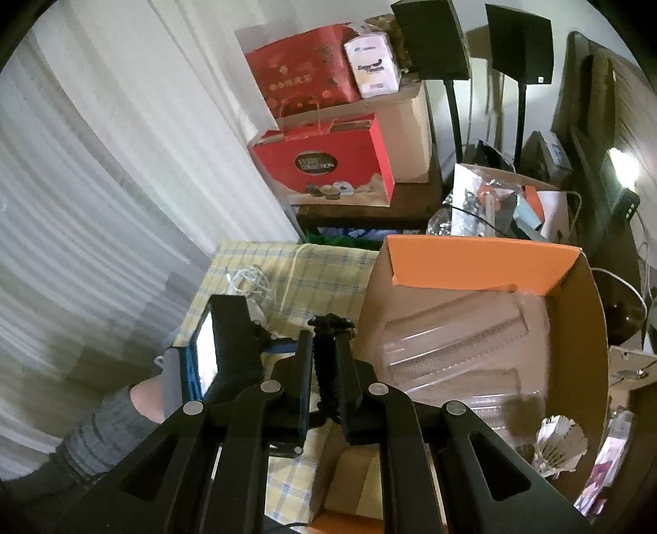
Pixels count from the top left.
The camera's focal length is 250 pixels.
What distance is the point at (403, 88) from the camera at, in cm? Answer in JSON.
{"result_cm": 46.2}
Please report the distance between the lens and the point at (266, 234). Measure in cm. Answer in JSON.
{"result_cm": 63.5}
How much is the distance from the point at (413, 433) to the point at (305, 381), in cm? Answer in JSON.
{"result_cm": 4.1}
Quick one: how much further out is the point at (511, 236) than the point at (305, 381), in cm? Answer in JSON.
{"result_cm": 34.3}
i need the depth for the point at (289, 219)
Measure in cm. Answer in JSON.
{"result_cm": 72.2}
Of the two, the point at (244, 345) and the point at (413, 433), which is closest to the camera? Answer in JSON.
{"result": "point at (413, 433)"}
